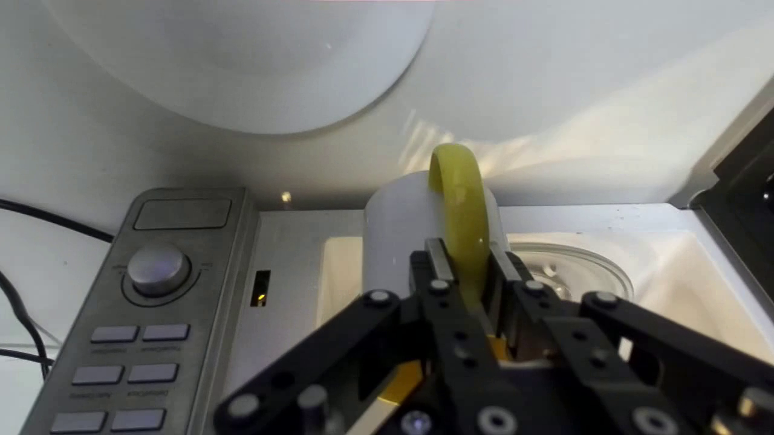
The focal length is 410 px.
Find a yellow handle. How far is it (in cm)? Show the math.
Pixel: (455, 176)
Edges: (445, 144), (484, 286)
Apparent size = √((484 − 445)² + (286 − 144)²) = 147 px
Real size ≈ 6.2 cm
Depth = focal length × real size / apparent size = 410 × 6.2 / 147 = 17.3 cm
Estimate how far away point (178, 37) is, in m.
0.225
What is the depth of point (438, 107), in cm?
27.2
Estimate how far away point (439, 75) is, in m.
0.254
